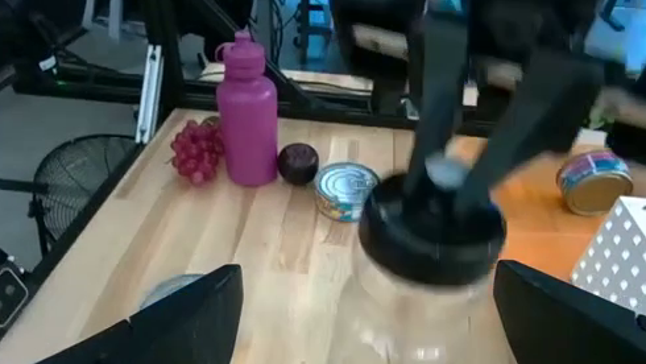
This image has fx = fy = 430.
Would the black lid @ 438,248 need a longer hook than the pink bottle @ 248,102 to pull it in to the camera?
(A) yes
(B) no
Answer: B
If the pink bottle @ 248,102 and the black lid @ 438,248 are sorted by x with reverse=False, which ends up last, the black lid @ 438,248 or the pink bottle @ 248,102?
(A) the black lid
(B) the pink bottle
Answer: A
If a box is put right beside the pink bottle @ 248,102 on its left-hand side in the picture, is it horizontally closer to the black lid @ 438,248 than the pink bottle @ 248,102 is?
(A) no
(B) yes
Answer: A
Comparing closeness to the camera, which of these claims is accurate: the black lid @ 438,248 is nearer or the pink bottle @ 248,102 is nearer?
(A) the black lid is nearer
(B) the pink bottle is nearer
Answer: A
